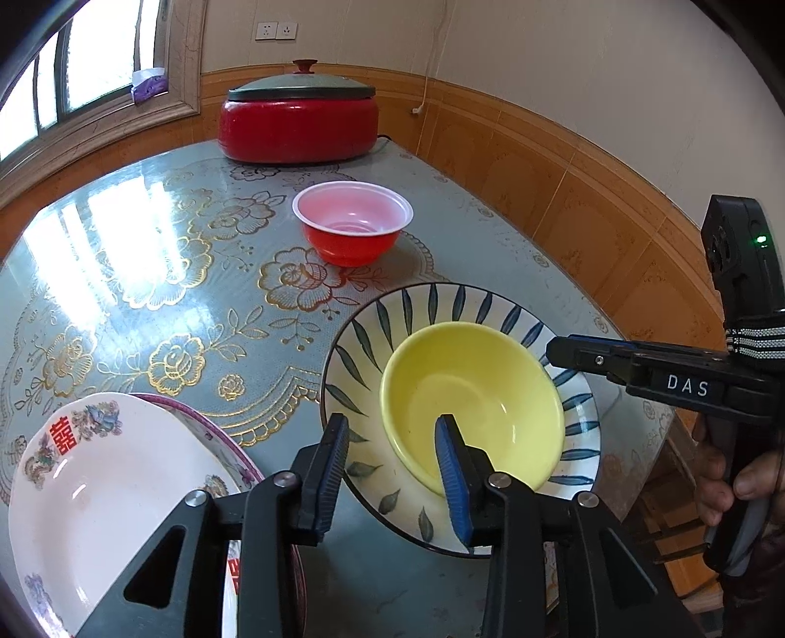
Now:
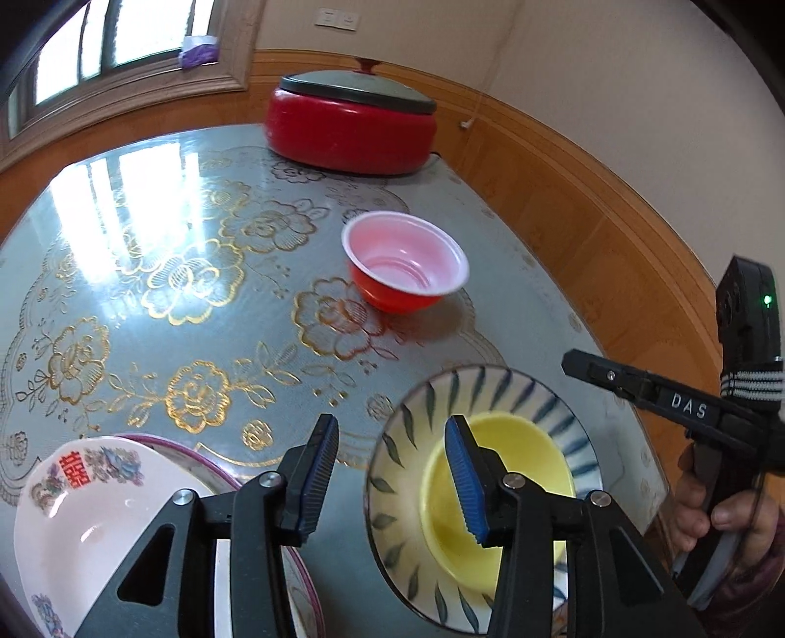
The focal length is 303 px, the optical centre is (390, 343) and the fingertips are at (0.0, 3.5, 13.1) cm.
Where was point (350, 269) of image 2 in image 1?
[306, 237]
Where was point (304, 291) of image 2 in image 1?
[267, 262]
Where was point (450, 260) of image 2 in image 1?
[396, 210]
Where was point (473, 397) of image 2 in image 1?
[431, 316]
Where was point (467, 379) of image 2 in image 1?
[418, 294]
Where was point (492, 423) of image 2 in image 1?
[450, 331]
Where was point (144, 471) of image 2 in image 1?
[122, 418]
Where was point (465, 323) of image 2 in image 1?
[423, 267]
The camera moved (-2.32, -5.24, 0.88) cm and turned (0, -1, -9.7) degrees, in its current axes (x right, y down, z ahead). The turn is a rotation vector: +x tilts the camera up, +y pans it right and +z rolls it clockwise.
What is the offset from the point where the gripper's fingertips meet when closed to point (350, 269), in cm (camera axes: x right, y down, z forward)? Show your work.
Match in image 1: (306, 237)
Lens distortion: too large to triangulate
Depth ~ 25.5 cm
Right of the camera ~ -3.4 cm
Down from the camera ~ -6.4 cm
Offset = (right, down, depth) - fingertips = (-3.4, -6.4, 25.5) - (0.0, 3.5, 13.1) = (-3.4, -9.9, 12.4) cm
Between the fingers? no
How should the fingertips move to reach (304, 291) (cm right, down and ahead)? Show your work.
Match in image 1: (267, 262)
Lens distortion: too large to triangulate
Depth ~ 27.3 cm
Right of the camera ~ -8.1 cm
Down from the camera ~ -4.9 cm
Offset = (right, down, depth) - fingertips = (-8.1, -4.9, 27.3) - (0.0, 3.5, 13.1) = (-8.1, -8.4, 14.2) cm
Between the fingers? no
